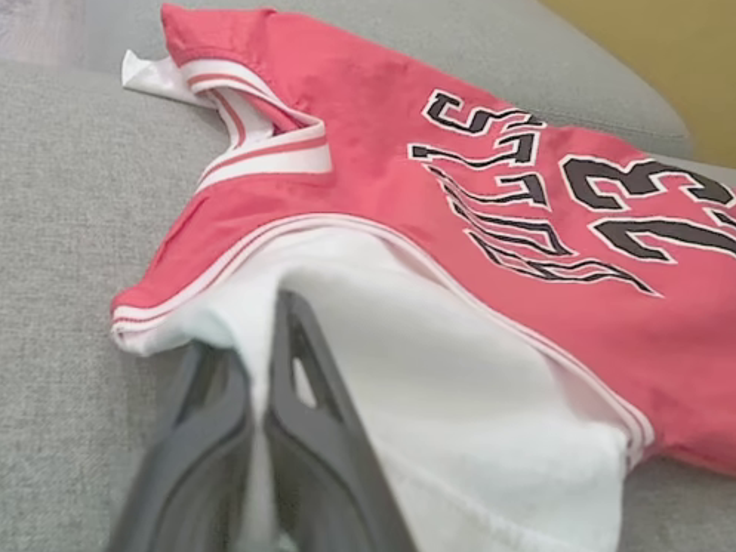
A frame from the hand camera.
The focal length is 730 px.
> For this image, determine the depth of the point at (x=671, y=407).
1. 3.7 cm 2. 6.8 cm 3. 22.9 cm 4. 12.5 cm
3
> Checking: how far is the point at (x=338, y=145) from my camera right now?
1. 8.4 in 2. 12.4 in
2
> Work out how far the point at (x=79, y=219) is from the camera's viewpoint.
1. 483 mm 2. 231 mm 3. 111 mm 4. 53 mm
2
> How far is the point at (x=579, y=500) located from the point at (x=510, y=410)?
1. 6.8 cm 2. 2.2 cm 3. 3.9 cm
2
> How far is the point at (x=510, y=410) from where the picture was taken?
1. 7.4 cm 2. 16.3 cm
2
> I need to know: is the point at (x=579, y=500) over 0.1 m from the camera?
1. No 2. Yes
2
